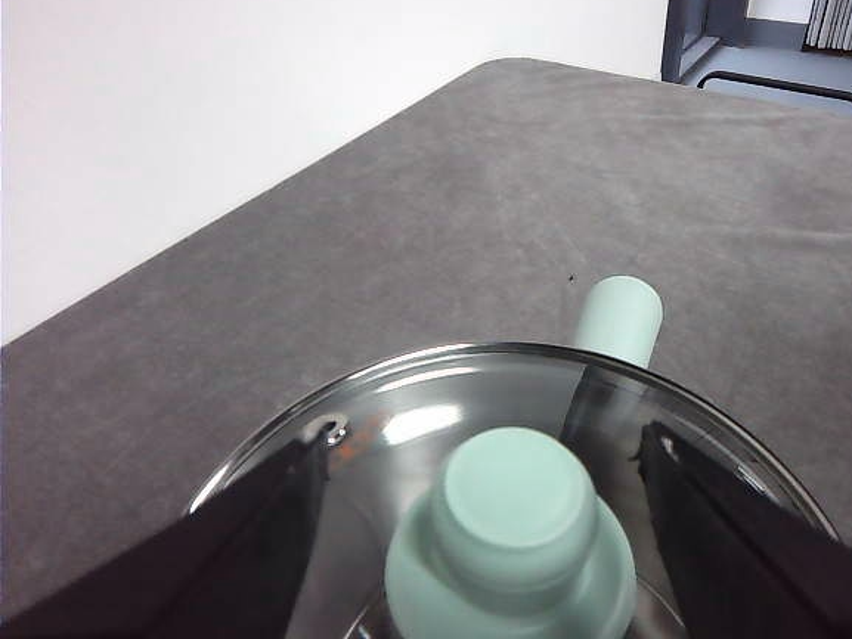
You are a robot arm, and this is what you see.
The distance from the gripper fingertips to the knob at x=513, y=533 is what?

~1.6 cm

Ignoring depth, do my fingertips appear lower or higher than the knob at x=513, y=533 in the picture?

higher

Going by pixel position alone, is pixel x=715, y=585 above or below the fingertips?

below

